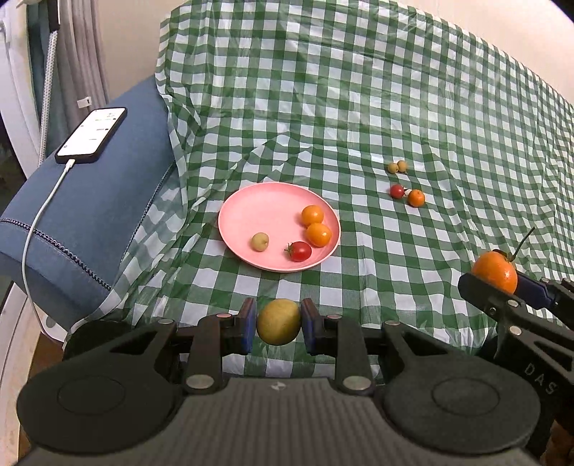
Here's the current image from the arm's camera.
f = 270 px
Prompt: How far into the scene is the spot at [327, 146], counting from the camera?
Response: About 630 millimeters from the camera.

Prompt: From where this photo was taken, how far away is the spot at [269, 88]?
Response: 604 millimeters.

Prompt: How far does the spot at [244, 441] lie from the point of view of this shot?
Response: It's about 40 millimeters away.

